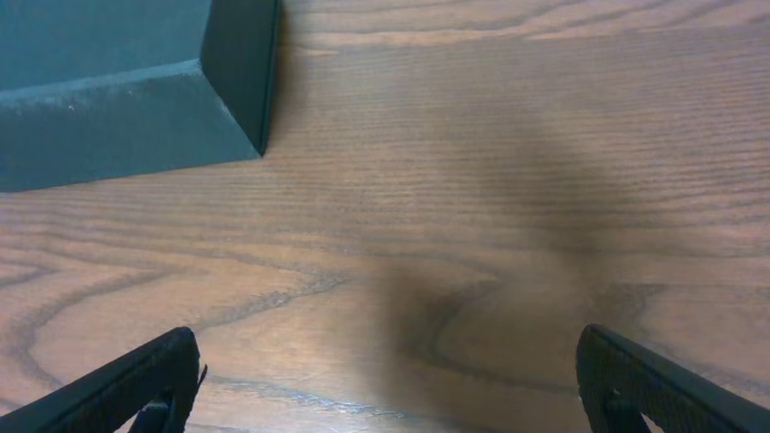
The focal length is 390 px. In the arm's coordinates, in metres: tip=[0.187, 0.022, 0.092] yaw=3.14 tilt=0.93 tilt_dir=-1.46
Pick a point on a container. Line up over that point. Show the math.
Container: pixel (122, 72)
Spot straight below the gripper: (415, 391)
Offset right in the picture ≈ -0.138 m
Offset up in the picture ≈ 0.144 m
Picture right, in the arm's axes = (cos(yaw), sin(yaw)) = (cos(3.14), sin(3.14)) = (-1.000, 0.002)
Picture up, in the arm's axes = (-sin(yaw), cos(yaw)) = (-0.002, -1.000)
Move = offset right * picture right + offset up * picture up = -0.138 * (-1.000, 0.002) + 0.144 * (-0.002, -1.000) = (0.138, -0.144) m
Goal = tip + move = (0.187, 0.022) + (0.138, -0.144) = (0.325, -0.122) m
Length of the move = sqrt(0.138^2 + (-0.144)^2) = 0.199 m
Lined up before the move (within 0.02 m)? 0.199 >= 0.02, so no
